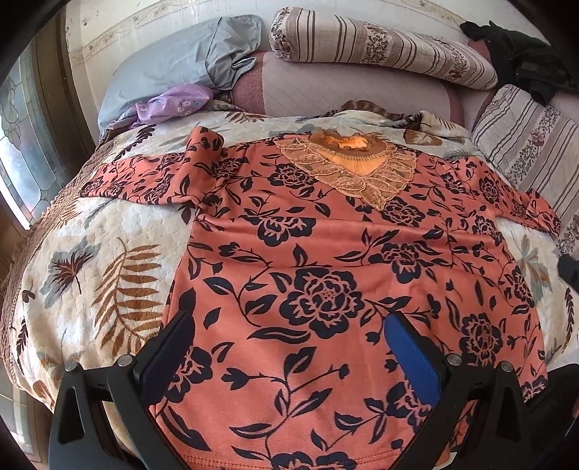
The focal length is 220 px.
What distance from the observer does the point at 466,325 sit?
0.166 metres

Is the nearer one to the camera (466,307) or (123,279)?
(466,307)

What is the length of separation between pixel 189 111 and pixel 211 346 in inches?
23.98

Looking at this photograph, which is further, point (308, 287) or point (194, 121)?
point (194, 121)

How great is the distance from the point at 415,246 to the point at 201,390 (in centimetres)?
27.5

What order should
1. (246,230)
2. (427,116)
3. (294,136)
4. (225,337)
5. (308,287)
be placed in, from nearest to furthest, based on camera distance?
(225,337) → (308,287) → (246,230) → (294,136) → (427,116)

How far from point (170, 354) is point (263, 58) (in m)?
0.744

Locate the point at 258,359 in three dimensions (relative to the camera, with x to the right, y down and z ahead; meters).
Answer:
(-0.024, 0.090, 0.163)

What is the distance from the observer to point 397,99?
503mm

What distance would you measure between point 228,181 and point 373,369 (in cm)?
31.6

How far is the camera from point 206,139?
32.8 centimetres

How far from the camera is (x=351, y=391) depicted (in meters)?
0.145

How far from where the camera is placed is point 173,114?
469mm

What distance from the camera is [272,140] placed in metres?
0.401

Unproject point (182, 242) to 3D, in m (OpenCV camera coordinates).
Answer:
(-0.134, -0.008, 0.260)

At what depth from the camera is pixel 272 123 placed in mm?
499

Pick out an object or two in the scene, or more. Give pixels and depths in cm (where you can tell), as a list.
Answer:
- blouse [326, 275]: 20.3 cm
- lace collar [351, 170]
- bed [91, 260]

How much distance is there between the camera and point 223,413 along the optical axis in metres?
0.136
